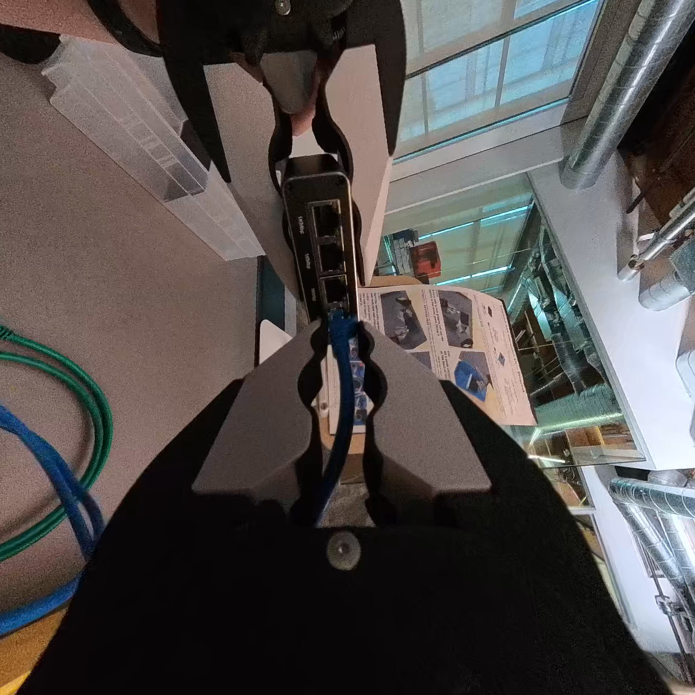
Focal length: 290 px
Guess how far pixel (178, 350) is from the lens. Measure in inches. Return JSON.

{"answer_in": 15.7}

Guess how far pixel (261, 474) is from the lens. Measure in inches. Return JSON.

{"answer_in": 2.6}

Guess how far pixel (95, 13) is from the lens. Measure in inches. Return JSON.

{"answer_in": 7.2}

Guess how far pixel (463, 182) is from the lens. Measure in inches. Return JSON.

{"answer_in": 123.1}

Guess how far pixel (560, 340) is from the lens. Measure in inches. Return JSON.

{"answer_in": 155.8}

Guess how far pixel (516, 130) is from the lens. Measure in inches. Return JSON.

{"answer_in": 117.9}

